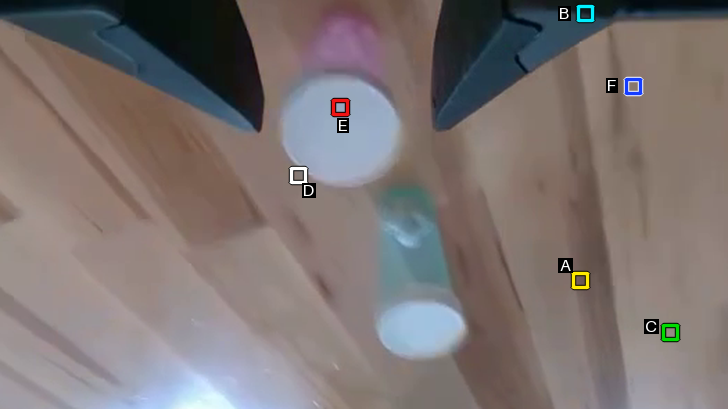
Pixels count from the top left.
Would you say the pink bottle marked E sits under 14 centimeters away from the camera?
yes
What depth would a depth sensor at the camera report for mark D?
About 17.8 centimeters.
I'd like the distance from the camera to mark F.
Estimated at 15.3 centimeters.
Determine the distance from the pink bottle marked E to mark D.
Approximately 8.4 centimeters.
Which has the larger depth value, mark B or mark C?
Mark C lies farther out.
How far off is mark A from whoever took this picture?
It's about 21.3 centimeters away.
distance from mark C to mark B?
Somewhere around 26.3 centimeters.
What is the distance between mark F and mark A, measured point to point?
~9.9 centimeters
